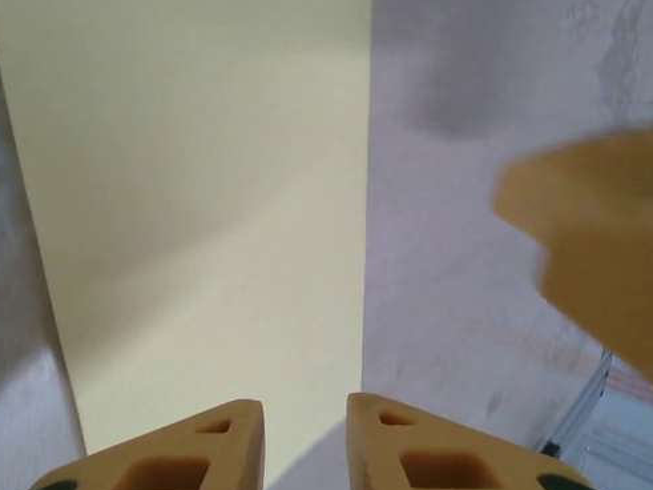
**How much must you move, and which ways, to put your fingers on the paper located at (196,153)?**
left 2.3 centimeters, then up 3.7 centimeters, then forward 3.8 centimeters

